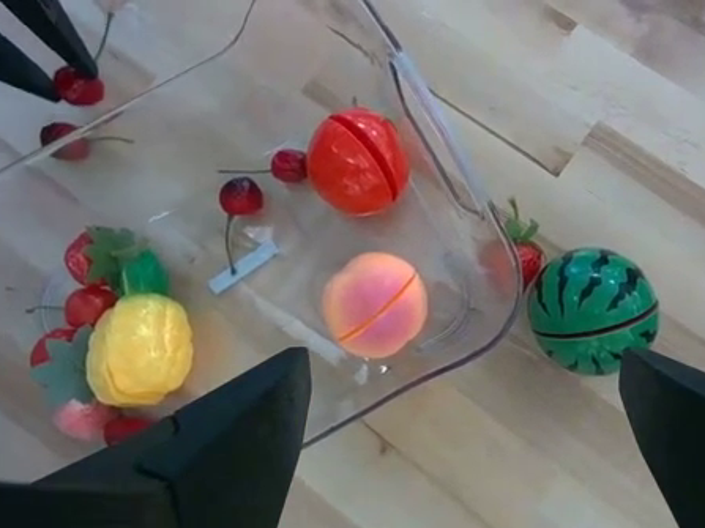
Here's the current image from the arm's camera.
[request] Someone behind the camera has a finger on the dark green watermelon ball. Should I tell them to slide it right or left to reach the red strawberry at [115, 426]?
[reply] left
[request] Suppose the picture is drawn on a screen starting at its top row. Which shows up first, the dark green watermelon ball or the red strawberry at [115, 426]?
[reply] the dark green watermelon ball
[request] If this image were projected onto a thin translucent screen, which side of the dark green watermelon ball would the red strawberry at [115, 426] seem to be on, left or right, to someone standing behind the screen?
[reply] right
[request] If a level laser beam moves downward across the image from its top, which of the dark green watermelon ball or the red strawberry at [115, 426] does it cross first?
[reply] the dark green watermelon ball
